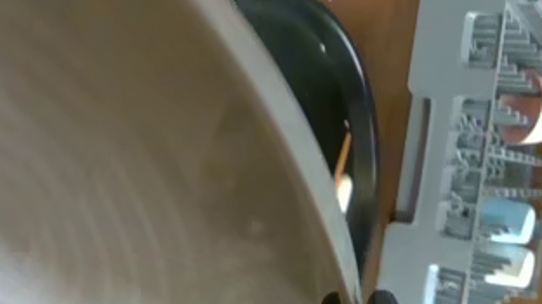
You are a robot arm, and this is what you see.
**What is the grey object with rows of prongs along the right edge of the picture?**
A dish rack

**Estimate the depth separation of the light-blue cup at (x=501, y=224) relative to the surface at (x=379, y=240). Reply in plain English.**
The light-blue cup at (x=501, y=224) is 6.4 in farther back.

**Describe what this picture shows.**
A large, blurry beige round object fills the left side, partly covering a black dish with a thin orange item and a small white item in it, while a grey rack holding light-blue, white and reddish items stands on a brown surface at the right.

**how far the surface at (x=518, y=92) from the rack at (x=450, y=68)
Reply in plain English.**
roughly 11.4 in

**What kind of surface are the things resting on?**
A brown, wood-like surface

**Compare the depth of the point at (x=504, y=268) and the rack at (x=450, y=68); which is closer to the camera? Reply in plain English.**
The nearer one is the rack.

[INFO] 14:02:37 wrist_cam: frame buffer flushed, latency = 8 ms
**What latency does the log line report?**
The log line reports a latency of 8 ms.

